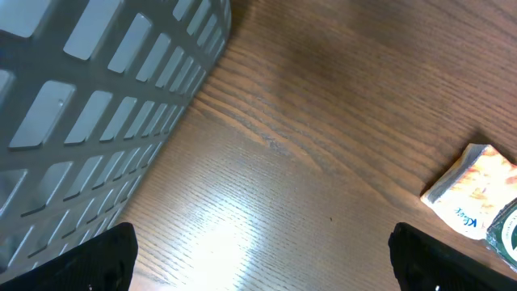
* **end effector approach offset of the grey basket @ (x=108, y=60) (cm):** 4.9
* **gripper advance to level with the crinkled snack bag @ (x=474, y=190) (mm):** 121
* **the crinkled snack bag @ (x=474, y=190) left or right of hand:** right
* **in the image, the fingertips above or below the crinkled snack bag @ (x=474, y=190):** below
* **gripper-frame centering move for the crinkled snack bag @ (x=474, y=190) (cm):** 19.3 right; 6.6 down
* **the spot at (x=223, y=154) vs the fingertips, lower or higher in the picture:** higher
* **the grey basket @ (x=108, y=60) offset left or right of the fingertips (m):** 0.066 left
